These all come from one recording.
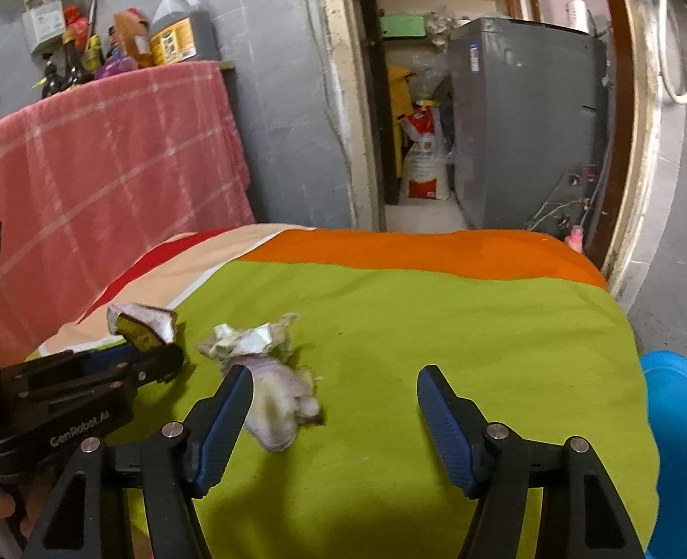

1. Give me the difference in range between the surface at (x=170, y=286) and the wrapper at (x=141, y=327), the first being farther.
approx. 7.5 cm
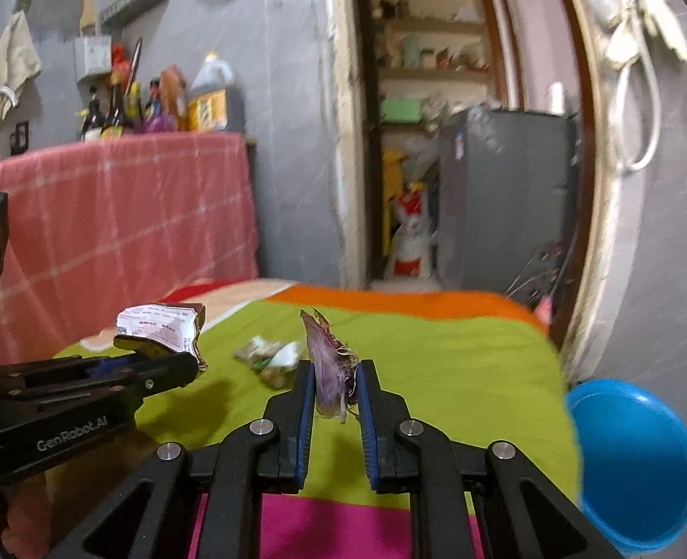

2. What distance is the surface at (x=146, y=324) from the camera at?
approx. 16.2 cm
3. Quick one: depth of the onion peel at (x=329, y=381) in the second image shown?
approx. 10.7 cm
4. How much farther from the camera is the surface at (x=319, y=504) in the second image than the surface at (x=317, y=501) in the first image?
2.2 cm
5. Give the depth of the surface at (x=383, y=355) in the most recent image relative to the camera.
approx. 25.5 cm
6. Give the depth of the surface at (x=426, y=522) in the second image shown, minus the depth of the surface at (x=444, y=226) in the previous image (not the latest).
-122.6 cm
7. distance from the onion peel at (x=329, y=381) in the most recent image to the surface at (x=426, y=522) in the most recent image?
approx. 6.9 cm
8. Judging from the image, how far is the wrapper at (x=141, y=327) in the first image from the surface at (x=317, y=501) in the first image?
approx. 15.2 cm
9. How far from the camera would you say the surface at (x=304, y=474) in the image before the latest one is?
approx. 11.7 cm
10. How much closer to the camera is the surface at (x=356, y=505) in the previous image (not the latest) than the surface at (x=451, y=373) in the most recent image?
11.9 cm
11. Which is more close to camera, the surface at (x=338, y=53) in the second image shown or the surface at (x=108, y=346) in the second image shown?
the surface at (x=108, y=346) in the second image shown
